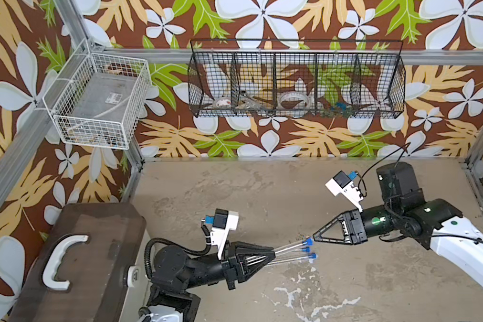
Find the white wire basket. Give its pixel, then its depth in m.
(98, 100), 0.872 m
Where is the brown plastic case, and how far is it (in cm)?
(72, 294), 71.6 cm
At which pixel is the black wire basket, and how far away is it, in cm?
(233, 79), 98.7 cm
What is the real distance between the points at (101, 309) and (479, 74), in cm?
113.9
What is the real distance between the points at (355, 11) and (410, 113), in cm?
39.0
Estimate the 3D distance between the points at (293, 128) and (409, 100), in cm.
37.4
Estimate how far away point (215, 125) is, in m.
1.162
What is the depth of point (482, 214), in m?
1.116
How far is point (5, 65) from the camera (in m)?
0.680
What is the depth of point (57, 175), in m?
0.848
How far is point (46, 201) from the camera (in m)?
0.806
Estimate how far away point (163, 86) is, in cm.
104.1
